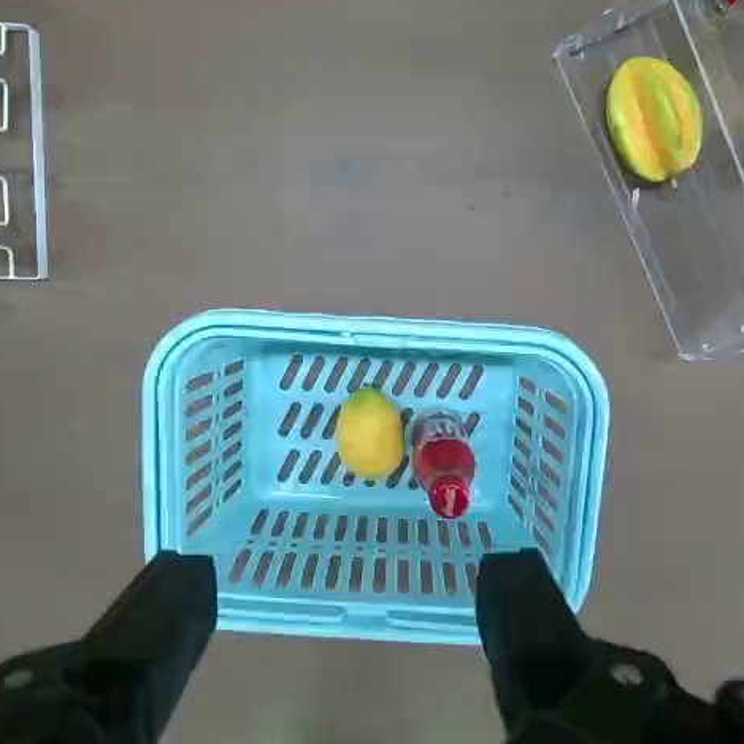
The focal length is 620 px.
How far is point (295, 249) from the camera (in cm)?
58.3
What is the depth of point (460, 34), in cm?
55.0
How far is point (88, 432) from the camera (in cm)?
61.4
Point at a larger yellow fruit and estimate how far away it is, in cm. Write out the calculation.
Location: (654, 121)
Edge pixels: (653, 57), (653, 183)
Apparent span = 183 - 57 = 126 px
Physical span: about 10.1 cm
Depth = focal length * physical span / apparent span = 620 * 10.1 / 126 = 49.7 cm
